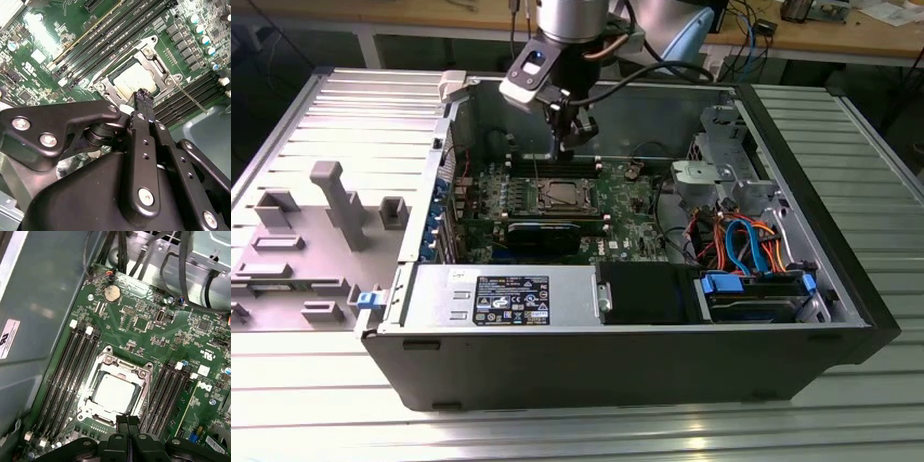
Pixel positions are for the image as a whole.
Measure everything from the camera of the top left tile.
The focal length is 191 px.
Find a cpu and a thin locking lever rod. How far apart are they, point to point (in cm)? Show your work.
Cpu: pixel (134, 79), depth ≈ 22.6 cm
Thin locking lever rod: pixel (191, 98), depth ≈ 24.3 cm
Difference across the image ≈ 7.8 cm
Depth difference = 24.3 − 22.6 = 1.7 cm
Total distance = √(difference across the image² + depth difference²) = √(7.8² + 1.7²) = 8.0 cm
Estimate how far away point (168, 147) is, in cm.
10.2
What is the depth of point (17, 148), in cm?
6.5
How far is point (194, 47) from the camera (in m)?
0.215
